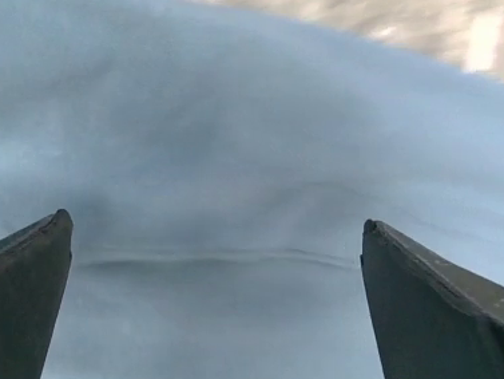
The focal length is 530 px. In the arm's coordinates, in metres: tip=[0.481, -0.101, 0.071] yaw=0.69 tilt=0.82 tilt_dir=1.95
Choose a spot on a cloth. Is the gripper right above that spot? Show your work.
Cloth: pixel (218, 146)
Where the gripper would land: (173, 195)
Error right in the picture ≈ 0.018 m
Error up in the picture ≈ 0.019 m
Picture right, in the arm's axes = (cos(yaw), sin(yaw)) = (cos(0.69), sin(0.69)) = (0.771, 0.637)
Picture up, in the arm's axes = (-sin(yaw), cos(yaw)) = (-0.637, 0.771)
Move = error right · picture right + error up · picture up = 0.018 · (0.771, 0.637) + 0.019 · (-0.637, 0.771) = (0.002, 0.026) m
Goal = tip + move = (0.481, -0.101) + (0.002, 0.026) = (0.483, -0.075) m
Length of the move = √(0.002² + 0.026²) = 0.026 m
Lined up (within 0.02 m)? 0.026 ≥ 0.02, so no
